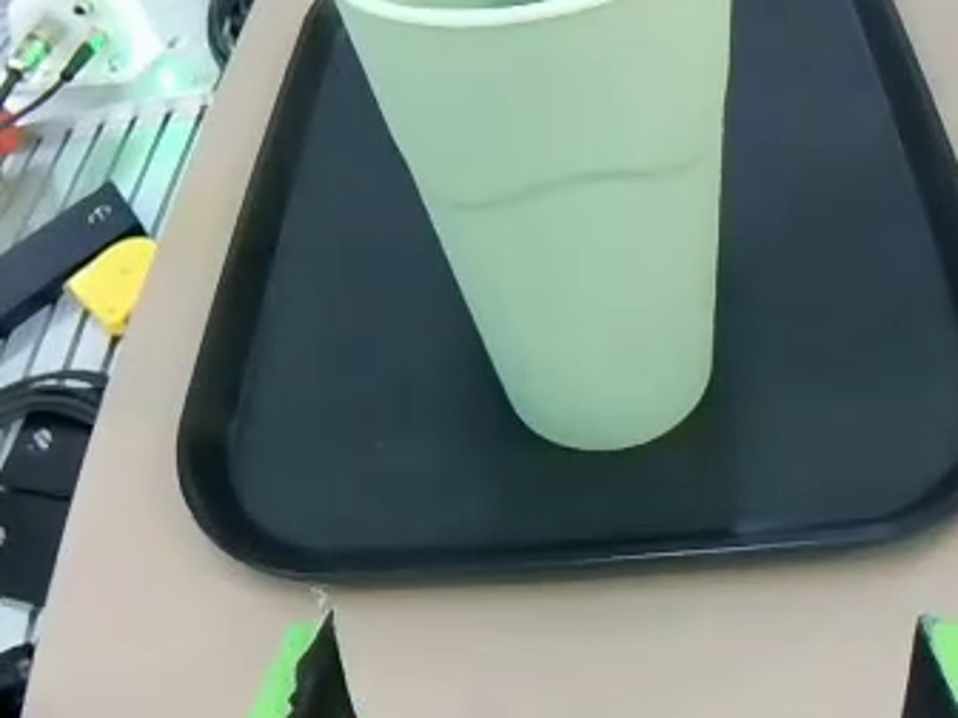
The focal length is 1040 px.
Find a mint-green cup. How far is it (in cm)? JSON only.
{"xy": [583, 32], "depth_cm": 18.2}
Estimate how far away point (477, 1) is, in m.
0.248
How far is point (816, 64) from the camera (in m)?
0.406
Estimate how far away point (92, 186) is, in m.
0.659
